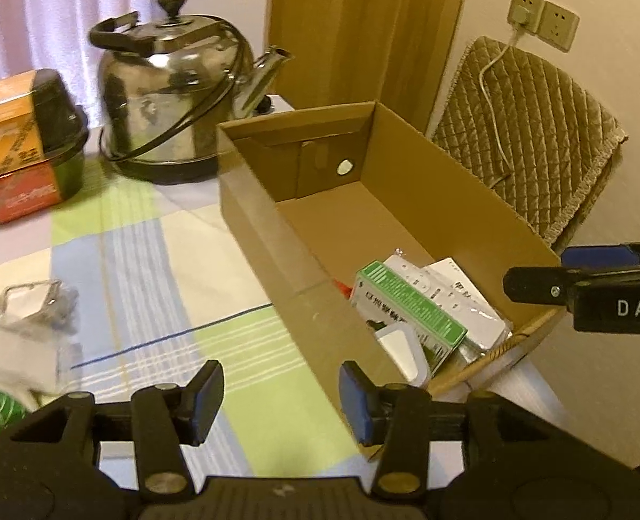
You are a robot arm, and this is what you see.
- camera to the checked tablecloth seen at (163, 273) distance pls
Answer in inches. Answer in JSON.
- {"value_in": 16.1}
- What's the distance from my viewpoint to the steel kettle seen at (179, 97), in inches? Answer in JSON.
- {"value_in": 17.2}
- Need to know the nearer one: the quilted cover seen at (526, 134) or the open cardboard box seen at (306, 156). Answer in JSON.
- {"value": "open cardboard box"}
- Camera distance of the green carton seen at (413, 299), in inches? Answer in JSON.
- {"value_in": 14.1}
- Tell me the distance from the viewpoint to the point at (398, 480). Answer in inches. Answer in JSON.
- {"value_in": 2.4}
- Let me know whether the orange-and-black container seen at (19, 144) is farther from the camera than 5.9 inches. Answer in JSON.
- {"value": true}
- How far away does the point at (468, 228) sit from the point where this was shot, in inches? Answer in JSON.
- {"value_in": 16.3}
